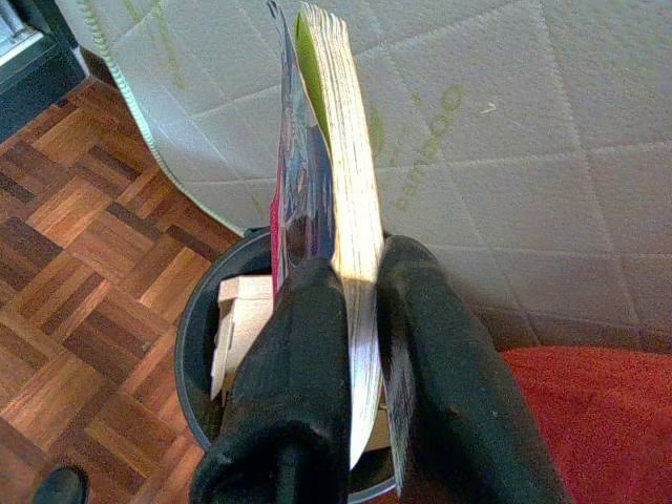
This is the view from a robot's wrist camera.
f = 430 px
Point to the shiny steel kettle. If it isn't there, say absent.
absent

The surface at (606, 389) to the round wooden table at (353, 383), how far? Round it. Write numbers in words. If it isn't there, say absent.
absent

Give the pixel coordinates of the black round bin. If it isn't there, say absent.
(194, 336)

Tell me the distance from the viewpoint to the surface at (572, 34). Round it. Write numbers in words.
twenty centimetres

